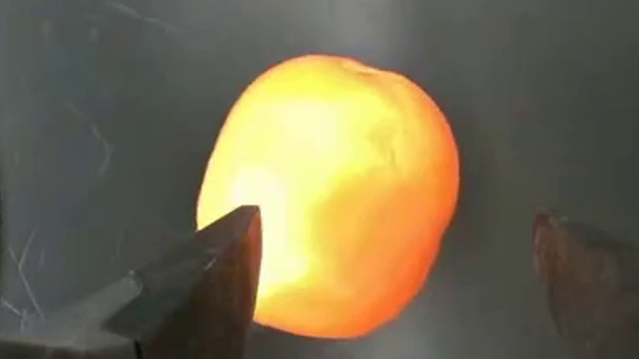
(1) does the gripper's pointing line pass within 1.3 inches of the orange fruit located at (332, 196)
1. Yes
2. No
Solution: 1
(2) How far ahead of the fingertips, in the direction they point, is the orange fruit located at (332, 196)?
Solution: 0.3 inches
